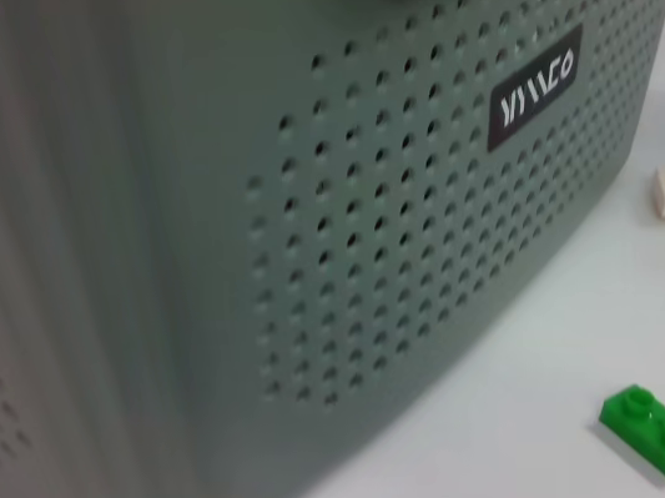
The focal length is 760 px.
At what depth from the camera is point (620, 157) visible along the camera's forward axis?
14.42 inches

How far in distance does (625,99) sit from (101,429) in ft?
0.845

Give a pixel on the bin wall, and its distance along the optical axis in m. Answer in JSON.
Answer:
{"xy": [332, 260], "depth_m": 0.190}

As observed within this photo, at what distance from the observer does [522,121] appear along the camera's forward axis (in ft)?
0.776

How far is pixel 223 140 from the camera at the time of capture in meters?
0.145

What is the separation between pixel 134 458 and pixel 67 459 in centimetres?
1.7

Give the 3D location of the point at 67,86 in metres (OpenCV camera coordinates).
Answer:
(-0.042, -0.026, 0.122)

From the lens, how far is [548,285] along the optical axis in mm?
324

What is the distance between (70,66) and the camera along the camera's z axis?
4.73 inches

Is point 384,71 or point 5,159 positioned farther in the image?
point 384,71

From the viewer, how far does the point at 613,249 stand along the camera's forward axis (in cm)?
34.4

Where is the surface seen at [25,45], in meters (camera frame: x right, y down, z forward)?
(-0.046, -0.031, 0.117)

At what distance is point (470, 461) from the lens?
0.823ft

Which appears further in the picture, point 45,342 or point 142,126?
point 45,342

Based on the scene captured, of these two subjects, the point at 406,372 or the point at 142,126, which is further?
the point at 406,372

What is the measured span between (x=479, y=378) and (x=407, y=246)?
0.295ft

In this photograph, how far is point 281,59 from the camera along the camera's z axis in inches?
5.84

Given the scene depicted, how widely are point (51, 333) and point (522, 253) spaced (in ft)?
0.593
